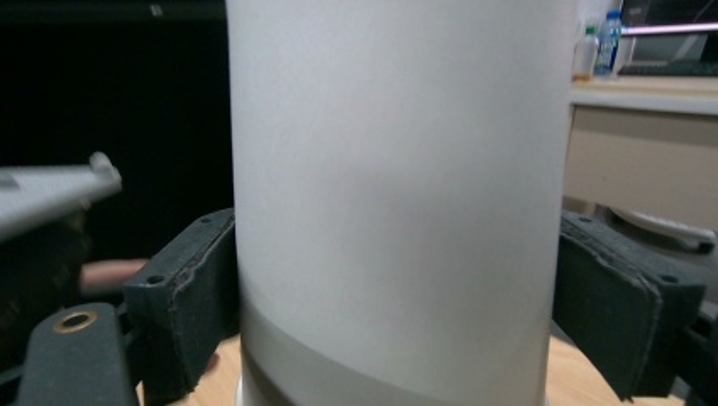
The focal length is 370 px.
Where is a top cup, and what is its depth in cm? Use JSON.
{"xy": [398, 203], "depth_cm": 5.9}
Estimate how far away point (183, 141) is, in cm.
118.2
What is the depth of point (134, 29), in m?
1.00
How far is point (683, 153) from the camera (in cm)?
108.5
